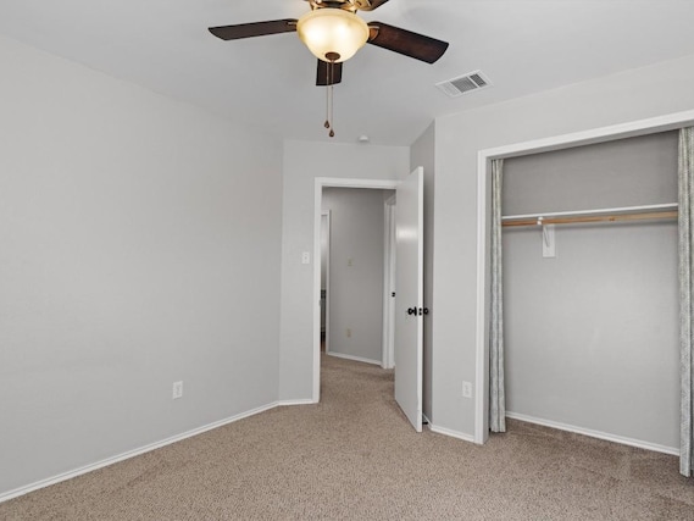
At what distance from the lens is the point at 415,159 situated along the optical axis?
12.5 feet

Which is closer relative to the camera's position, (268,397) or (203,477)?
(203,477)

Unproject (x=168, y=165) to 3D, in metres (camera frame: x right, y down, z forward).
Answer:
(-1.25, -0.67, 3.01)

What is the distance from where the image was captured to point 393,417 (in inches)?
135

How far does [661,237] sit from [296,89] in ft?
8.65

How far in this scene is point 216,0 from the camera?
6.23ft

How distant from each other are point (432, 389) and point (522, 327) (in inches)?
35.9

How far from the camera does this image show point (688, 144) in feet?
7.98

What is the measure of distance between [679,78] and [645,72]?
6.7 inches

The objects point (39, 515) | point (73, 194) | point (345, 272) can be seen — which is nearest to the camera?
point (39, 515)

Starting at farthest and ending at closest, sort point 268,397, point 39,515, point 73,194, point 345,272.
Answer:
point 345,272, point 268,397, point 73,194, point 39,515

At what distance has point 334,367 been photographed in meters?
5.12

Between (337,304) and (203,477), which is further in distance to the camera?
(337,304)

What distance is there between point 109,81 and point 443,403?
10.3ft

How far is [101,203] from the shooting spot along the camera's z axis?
104 inches

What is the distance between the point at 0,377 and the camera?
2241 mm

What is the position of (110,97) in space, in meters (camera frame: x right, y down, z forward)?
(-1.48, -1.02, 2.69)

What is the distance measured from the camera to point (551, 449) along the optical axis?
9.35 feet

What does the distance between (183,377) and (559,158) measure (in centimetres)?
323

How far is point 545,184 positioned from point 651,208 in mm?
789

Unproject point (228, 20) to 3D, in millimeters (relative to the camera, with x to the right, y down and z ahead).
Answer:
(-565, -1151, 2050)

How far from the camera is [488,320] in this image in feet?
10.0

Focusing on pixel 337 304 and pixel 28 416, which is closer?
pixel 28 416
